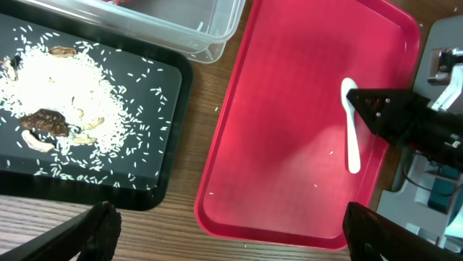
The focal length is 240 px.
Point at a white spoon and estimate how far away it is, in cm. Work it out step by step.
Location: (348, 84)
Opposite edges: (348, 78), (352, 172)
Span in pixels = √((352 - 348)² + (172 - 78)²) = 94 px
Actual span ≈ 15.7 cm
Distance = focal length × actual span / span in pixels = 240 × 15.7 / 94 = 40.1 cm
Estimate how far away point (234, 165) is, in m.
0.336
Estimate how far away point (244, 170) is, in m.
0.342
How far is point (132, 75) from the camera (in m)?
0.282
